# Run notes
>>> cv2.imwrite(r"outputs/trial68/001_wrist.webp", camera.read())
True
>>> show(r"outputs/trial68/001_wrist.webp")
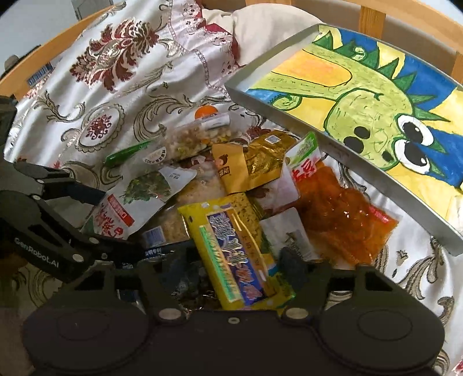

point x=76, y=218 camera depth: 21.3 cm
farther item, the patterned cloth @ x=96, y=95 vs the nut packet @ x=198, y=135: The patterned cloth
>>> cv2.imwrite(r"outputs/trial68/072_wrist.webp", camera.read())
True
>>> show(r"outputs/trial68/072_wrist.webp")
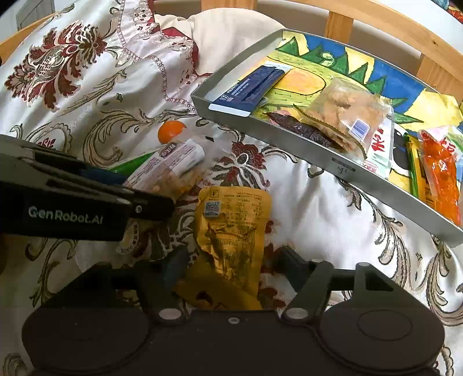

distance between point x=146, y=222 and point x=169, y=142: 7.3 cm
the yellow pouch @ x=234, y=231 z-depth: 15.7 cm
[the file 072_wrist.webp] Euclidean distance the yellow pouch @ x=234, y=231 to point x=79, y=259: 13.1 cm
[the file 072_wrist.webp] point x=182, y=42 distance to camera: 26.1 cm
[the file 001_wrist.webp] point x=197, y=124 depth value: 22.3 cm
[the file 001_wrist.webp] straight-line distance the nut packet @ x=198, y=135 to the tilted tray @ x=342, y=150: 14.6 cm
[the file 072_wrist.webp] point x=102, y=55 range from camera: 25.3 cm
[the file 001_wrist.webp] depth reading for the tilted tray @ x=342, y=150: 18.0 cm
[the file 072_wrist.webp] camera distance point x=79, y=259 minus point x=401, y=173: -4.2 cm
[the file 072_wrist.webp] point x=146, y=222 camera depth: 16.1 cm
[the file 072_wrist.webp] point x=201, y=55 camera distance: 29.6 cm
